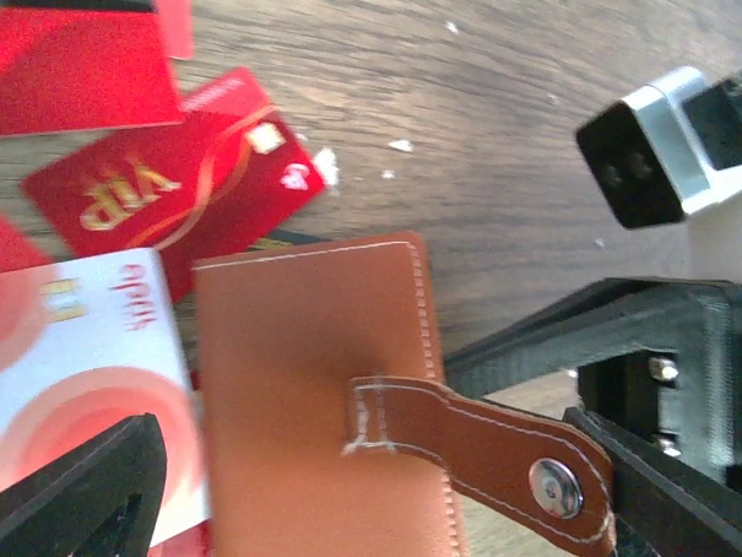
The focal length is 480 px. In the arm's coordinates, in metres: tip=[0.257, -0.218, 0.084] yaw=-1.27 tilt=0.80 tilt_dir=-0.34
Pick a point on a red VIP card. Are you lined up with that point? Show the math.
Red VIP card: pixel (194, 189)
Spot straight below the gripper: (290, 421)
Gap right in the picture ≈ -0.020 m
Gap up in the picture ≈ 0.071 m
Picture right, in the arm's axes = (cos(yaw), sin(yaw)) = (cos(-1.27), sin(-1.27)) = (0.296, -0.955)
Picture up, in the arm's axes = (-sin(yaw), cos(yaw)) = (0.955, 0.296)
Move = gap right × picture right + gap up × picture up = -0.020 × (0.296, -0.955) + 0.071 × (0.955, 0.296) = (0.062, 0.040) m
Target = tip + move = (0.257, -0.218) + (0.062, 0.040) = (0.319, -0.178) m
Length of the move = √(0.062² + 0.040²) = 0.074 m
Lined up (within 0.02 m)? 0.074 ≥ 0.02, so no
